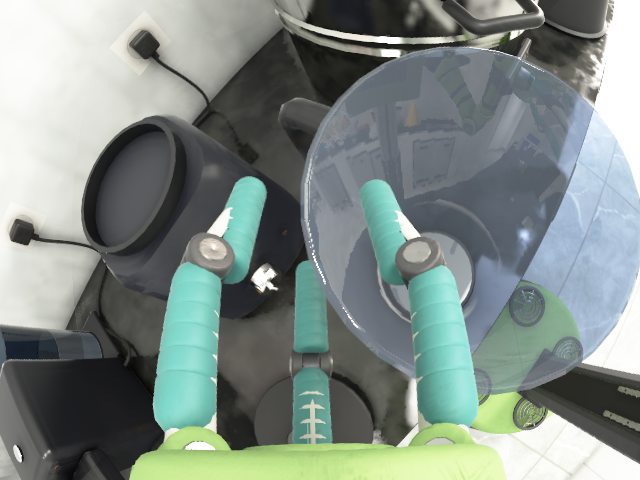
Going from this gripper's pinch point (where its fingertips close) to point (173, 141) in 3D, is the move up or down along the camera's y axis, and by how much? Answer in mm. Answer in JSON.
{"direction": "up", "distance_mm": 84}

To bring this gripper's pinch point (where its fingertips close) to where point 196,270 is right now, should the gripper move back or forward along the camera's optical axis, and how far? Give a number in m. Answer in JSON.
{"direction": "back", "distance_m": 0.053}

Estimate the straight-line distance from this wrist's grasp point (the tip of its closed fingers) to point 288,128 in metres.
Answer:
0.10

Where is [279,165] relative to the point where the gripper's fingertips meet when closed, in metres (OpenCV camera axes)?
(-0.060, -0.115, 0.354)

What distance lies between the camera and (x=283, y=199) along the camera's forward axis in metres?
0.38

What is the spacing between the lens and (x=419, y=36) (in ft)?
0.91

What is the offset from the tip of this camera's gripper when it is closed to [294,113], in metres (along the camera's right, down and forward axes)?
(-0.012, -0.072, 0.043)

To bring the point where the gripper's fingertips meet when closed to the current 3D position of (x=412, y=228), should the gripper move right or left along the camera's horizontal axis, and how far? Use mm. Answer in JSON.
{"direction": "right", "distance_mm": 33}

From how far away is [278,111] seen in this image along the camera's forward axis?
0.51 metres

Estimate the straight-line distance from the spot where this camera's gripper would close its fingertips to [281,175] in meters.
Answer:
0.37

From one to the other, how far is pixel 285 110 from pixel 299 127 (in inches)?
0.61

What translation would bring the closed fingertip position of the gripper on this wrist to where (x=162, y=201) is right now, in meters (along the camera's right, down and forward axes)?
(-0.124, -0.030, 0.103)

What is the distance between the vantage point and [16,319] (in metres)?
0.41

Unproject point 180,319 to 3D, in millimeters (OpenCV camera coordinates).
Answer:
(-32, 18, 66)

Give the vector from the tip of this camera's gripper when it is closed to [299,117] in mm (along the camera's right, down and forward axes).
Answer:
(-8, -68, 41)

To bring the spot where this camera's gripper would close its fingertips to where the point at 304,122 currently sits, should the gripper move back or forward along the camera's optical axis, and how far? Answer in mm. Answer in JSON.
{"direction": "forward", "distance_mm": 40}

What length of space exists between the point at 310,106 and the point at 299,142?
0.149 feet

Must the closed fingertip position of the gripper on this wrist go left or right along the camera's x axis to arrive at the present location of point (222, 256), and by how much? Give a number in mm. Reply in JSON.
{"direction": "left", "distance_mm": 23}

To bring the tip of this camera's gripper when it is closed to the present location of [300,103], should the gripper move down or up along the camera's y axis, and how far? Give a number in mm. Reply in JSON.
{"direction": "up", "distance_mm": 78}

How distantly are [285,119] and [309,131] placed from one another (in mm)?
22
